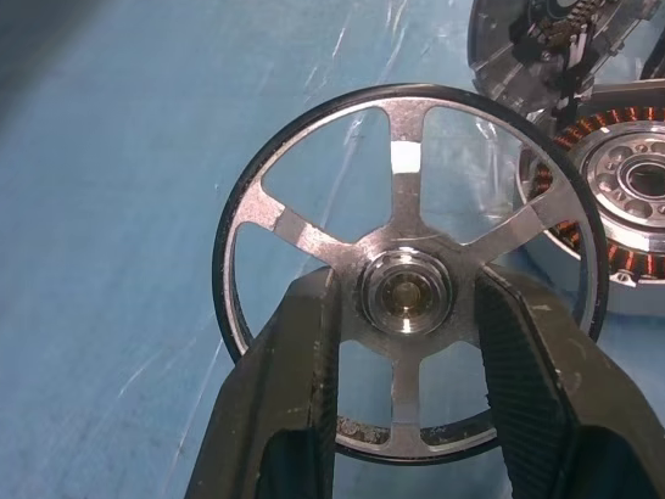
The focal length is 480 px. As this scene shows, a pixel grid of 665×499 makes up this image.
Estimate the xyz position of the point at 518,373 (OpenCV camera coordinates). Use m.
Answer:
(0.028, 0.019, 0.071)

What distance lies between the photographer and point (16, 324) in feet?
0.76

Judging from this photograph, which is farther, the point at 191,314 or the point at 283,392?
the point at 191,314

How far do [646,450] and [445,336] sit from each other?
0.05m

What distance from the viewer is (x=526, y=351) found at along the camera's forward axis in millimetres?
68

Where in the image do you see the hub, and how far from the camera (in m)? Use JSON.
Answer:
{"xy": [403, 293], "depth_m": 0.096}

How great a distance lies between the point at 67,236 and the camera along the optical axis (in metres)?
0.25

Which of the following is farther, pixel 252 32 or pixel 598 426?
pixel 252 32

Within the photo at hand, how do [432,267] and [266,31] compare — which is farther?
[266,31]

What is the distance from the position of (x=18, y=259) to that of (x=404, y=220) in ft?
0.78

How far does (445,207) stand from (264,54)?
16.7 centimetres

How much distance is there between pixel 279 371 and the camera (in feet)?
0.22

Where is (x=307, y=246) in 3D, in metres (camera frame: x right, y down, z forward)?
(-0.005, -0.001, 0.099)

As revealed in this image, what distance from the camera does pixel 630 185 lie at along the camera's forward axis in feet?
0.55

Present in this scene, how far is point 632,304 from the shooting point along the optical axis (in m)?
0.16

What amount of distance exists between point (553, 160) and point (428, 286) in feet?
0.12

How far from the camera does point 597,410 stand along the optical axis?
2.23 inches

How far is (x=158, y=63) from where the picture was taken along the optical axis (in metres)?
0.32
